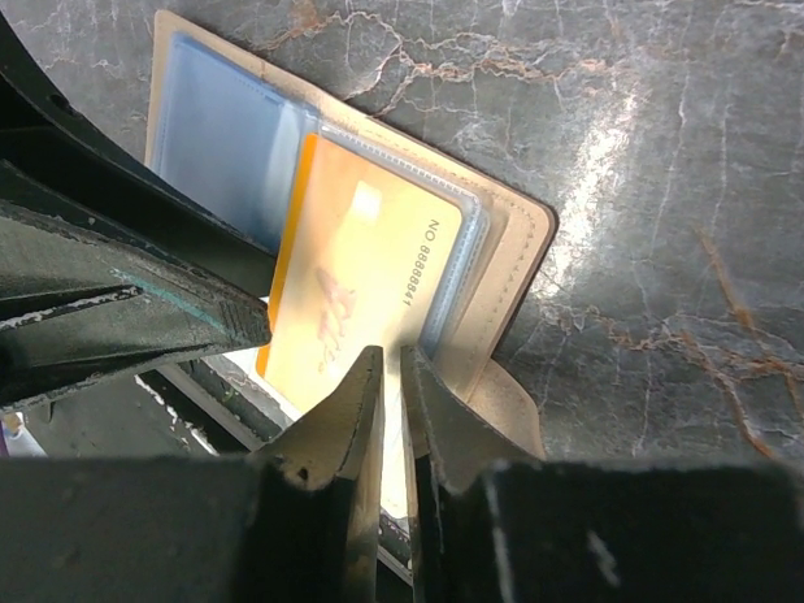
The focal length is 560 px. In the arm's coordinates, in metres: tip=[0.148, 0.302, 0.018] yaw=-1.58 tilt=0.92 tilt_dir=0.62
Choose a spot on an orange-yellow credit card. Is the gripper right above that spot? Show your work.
Orange-yellow credit card: pixel (370, 229)
Where the gripper would land: (413, 349)
Offset right in the picture ≈ -0.009 m
Offset up in the picture ≈ 0.034 m
Picture right, in the arm's axes = (cos(yaw), sin(yaw)) = (cos(-1.58), sin(-1.58)) = (-0.009, -1.000)
Picture up, in the arm's axes = (-sin(yaw), cos(yaw)) = (1.000, -0.009)
Move = offset right · picture right + offset up · picture up = -0.009 · (-0.009, -1.000) + 0.034 · (1.000, -0.009) = (0.034, 0.009) m
New position = tip + move = (0.148, 0.302) + (0.034, 0.009) = (0.182, 0.311) m
Distance to move = √(0.034² + 0.009²) = 0.035 m
Lined up (within 0.02 m)? 0.035 ≥ 0.02, so no
